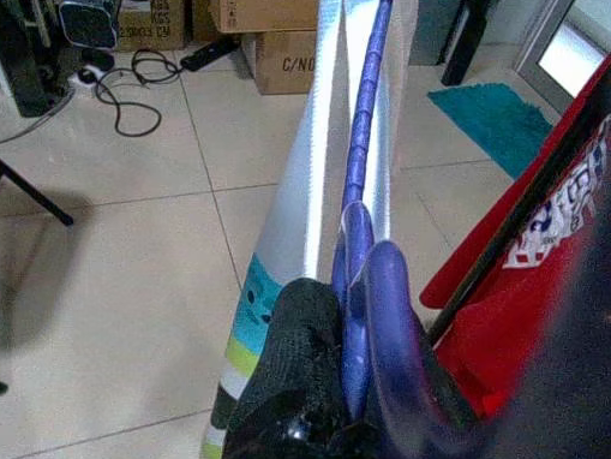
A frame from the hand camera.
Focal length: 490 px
- What's the camera depth reading for the spot at pixel [573, 195]? I need it in centimeters. Digits only.
= 48.2
- Work out which of the spot at pixel [201, 145] and the spot at pixel [574, 300] is closer to the camera.
= spot at pixel [574, 300]
- Are the camera and the spot at pixel [376, 304] separated by more than 3.6 cm? True or false?
= True.
- closer one? the spot at pixel [322, 317] / the spot at pixel [591, 179]
= spot at pixel [322, 317]
- How long would a straight line from the spot at pixel [574, 300] to the spot at pixel [573, 195] be? I need it in centimeters. Digits only.
= 48.2
- Less than 3.2 cm between the lens and the spot at pixel [373, 303]? True or false?
= False.
